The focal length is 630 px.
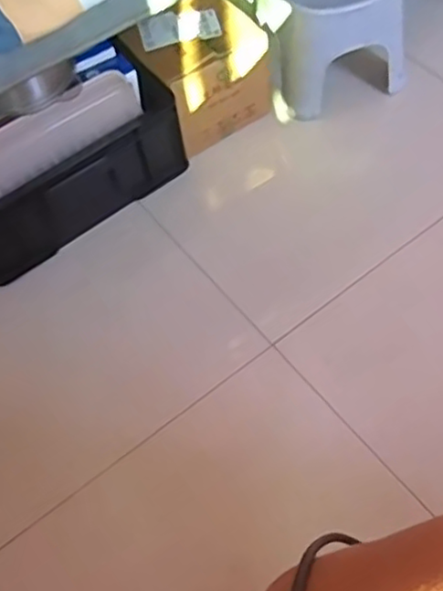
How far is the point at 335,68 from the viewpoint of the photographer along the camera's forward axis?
3.933 feet

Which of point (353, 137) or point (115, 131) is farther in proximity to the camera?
point (353, 137)

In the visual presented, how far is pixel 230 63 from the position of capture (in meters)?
1.062

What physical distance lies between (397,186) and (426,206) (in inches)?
2.76

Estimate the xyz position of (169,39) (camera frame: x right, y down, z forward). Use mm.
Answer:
(-84, -421, 1077)

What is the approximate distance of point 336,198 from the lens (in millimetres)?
1142

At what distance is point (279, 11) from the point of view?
42.48 inches

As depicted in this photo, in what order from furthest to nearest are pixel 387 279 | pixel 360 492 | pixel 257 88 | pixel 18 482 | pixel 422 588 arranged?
pixel 257 88 → pixel 387 279 → pixel 18 482 → pixel 360 492 → pixel 422 588

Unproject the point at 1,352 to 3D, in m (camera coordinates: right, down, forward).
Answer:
(-0.339, 0.089, 0.994)

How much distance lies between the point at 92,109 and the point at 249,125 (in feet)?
1.245

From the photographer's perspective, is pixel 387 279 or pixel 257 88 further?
pixel 257 88

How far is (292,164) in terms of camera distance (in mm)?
1289

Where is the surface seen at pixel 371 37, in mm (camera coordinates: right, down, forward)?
(257, -439, 1094)

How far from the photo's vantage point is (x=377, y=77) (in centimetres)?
118.3

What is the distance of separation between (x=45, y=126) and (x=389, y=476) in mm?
691

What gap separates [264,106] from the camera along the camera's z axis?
1.203m

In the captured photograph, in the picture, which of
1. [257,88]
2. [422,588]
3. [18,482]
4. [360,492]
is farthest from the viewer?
[257,88]

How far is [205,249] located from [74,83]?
1.032 feet

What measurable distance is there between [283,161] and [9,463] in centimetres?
76.4

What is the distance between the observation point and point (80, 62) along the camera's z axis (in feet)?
3.238

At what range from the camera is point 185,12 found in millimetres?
1127

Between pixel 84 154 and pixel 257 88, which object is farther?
pixel 257 88

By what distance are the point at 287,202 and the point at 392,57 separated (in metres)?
0.323
